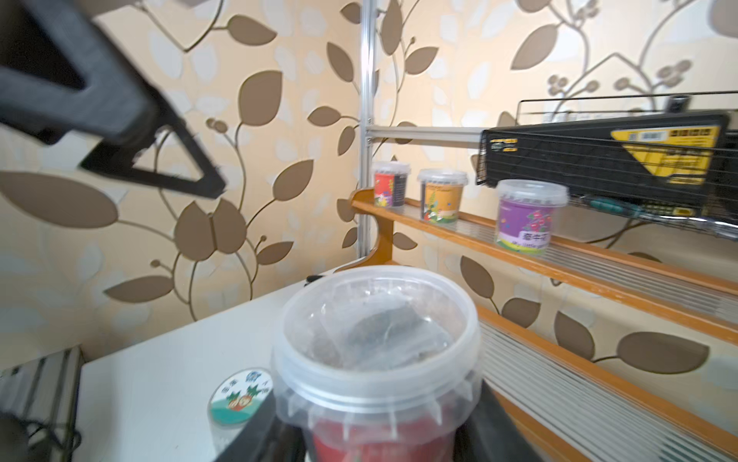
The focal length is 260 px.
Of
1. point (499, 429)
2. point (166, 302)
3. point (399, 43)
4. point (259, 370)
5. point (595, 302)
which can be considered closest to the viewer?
point (499, 429)

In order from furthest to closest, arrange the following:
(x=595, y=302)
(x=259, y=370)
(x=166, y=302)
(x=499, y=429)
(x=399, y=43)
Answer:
(x=399, y=43)
(x=166, y=302)
(x=595, y=302)
(x=259, y=370)
(x=499, y=429)

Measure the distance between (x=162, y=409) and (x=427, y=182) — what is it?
53.7 cm

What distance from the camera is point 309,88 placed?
711 millimetres

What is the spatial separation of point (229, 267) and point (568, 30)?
2.867 feet

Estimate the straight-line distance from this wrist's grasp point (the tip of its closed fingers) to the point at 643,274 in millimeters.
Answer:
293

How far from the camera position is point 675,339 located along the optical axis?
42.4cm

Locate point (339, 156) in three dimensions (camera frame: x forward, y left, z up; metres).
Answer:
(0.830, 0.114, 0.207)

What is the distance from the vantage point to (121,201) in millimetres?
509

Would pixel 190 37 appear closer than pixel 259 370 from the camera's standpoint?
No

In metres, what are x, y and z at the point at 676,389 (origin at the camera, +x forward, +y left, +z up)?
(0.428, -0.502, -0.253)

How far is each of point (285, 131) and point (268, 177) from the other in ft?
0.404

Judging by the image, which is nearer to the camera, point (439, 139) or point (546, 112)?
point (546, 112)

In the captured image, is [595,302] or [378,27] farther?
[378,27]

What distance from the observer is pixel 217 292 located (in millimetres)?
671

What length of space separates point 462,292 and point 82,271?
729mm

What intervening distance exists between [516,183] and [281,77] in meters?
0.619

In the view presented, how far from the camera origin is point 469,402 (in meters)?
0.064

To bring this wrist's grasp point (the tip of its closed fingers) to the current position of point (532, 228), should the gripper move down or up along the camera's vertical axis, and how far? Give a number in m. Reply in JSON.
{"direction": "up", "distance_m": 0.048}

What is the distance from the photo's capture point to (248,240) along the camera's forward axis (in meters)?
0.695

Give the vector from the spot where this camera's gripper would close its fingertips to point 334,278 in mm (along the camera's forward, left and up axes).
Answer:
(1, 16, 32)

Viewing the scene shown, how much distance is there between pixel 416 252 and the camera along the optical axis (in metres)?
0.798

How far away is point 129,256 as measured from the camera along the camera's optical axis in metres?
0.538

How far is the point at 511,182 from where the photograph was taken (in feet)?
0.950

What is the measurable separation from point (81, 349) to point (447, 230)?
0.753 metres

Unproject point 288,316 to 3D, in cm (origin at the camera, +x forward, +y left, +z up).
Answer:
(7.8, 2.6, -2.6)

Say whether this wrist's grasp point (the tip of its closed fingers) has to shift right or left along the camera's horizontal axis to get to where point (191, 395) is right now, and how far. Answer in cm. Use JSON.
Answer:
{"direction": "left", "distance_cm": 31.4}
